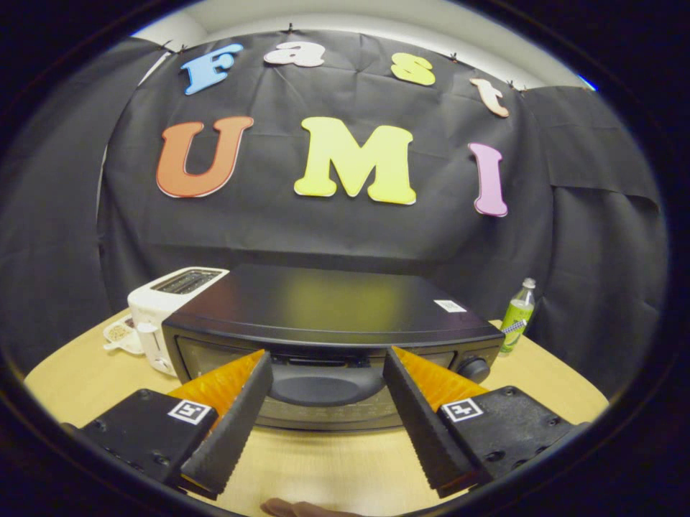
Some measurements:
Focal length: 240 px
Question: How far is it from the small white sticker seen at [450, 305] over to the green plastic bottle seen at [517, 316]?
Answer: approx. 11.2 inches

Question: If you measured straight from pixel [294, 161] to the flat black toaster oven seen at [329, 301] with a ruler, what would you get?
Answer: approx. 20.6 inches

Question: How long would a straight line from pixel [303, 195] to pixel [295, 319] be?
Answer: approx. 19.0 inches

Question: How far off is the green plastic bottle seen at [517, 316] from whoever took this picture?
Answer: approx. 15.3 inches

